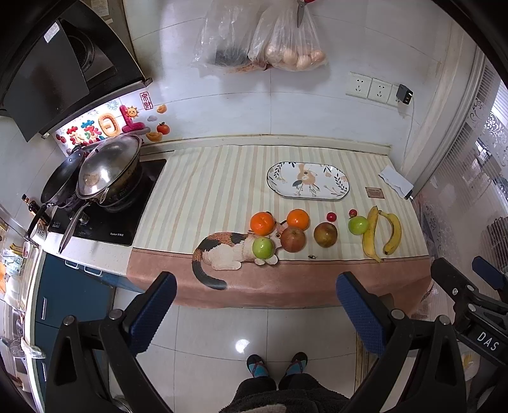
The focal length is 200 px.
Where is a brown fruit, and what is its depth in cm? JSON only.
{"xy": [325, 233], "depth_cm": 47.7}
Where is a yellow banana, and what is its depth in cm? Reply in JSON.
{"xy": [367, 241], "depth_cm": 48.3}
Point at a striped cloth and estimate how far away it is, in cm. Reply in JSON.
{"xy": [207, 191], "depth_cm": 63.8}
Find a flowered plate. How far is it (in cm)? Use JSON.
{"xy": [293, 179], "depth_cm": 64.0}
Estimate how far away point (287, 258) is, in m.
0.499
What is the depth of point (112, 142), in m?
0.556
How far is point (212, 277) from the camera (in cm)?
48.0
